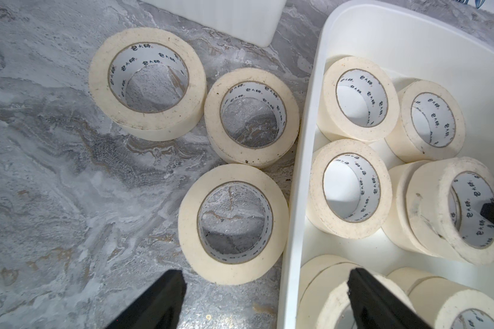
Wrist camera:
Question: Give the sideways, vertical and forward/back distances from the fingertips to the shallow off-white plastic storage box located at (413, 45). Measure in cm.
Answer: 20.4 cm to the right, 10.5 cm up, 25.8 cm forward.

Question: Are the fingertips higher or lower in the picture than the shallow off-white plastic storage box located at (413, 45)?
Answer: Lower.

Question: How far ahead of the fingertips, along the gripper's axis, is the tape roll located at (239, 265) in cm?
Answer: Approx. 7.8 cm.

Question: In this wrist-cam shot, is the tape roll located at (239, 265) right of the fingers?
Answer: No.

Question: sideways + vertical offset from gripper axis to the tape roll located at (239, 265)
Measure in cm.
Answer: 2.7 cm to the left, 8.7 cm down.

